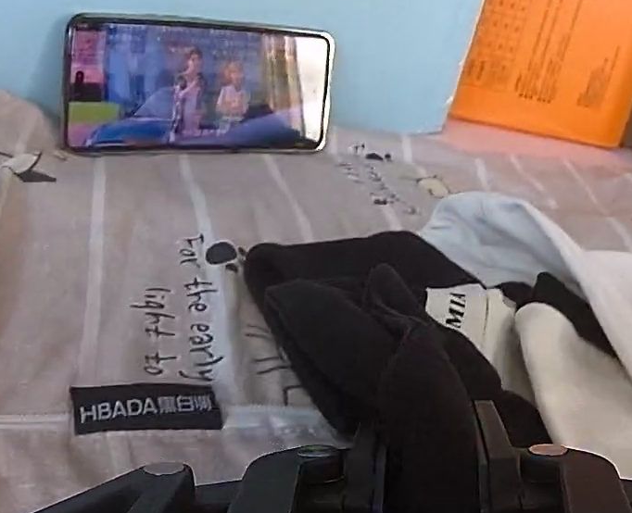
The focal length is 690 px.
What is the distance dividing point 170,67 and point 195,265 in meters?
0.148

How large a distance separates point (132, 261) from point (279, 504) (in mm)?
192

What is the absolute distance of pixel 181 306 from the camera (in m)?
0.248

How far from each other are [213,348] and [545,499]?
15.3 centimetres

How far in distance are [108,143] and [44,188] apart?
0.076 metres

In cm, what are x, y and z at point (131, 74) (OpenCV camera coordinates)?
(-10.2, -9.7, 35.8)

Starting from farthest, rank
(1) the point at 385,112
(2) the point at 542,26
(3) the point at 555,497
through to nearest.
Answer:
1. (2) the point at 542,26
2. (1) the point at 385,112
3. (3) the point at 555,497

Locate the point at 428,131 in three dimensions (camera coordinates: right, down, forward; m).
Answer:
(0.082, -0.093, 0.501)

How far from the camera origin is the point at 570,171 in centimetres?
48.2

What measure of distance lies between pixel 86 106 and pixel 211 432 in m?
0.220

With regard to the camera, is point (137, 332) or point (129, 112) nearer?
point (137, 332)

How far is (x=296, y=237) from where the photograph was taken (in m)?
0.296

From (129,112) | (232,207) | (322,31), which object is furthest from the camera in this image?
(322,31)

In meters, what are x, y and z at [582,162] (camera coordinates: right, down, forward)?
(0.202, -0.073, 0.500)

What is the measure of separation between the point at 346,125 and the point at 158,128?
0.460ft

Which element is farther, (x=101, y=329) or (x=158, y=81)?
(x=158, y=81)

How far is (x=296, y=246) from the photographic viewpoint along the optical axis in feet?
0.862

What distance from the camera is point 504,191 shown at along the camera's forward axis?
0.427 m

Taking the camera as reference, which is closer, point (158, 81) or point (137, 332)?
point (137, 332)

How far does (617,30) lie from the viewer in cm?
53.6

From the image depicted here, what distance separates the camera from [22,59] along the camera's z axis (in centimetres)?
33.8

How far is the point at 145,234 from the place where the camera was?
0.928ft

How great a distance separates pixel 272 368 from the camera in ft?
0.751
